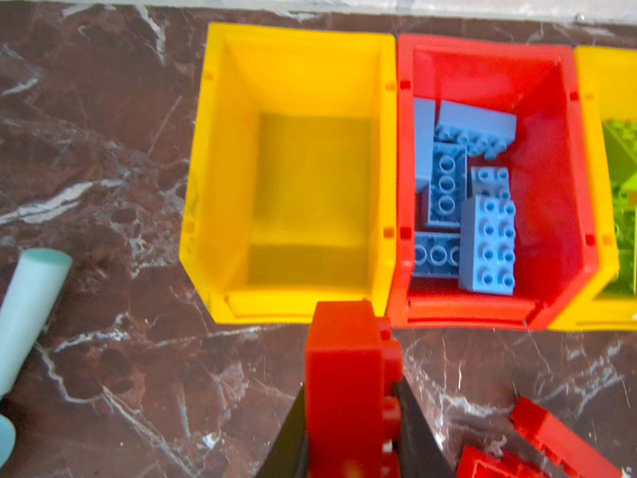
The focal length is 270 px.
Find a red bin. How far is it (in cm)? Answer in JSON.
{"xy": [520, 80], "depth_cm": 19.7}
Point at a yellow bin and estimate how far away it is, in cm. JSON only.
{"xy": [287, 241], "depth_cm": 22.7}
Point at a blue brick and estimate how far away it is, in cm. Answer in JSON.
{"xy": [435, 246], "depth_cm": 20.9}
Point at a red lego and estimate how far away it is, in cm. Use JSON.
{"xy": [353, 359], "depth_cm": 5.9}
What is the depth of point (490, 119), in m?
0.219
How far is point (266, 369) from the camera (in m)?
0.214
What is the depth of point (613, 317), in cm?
19.5
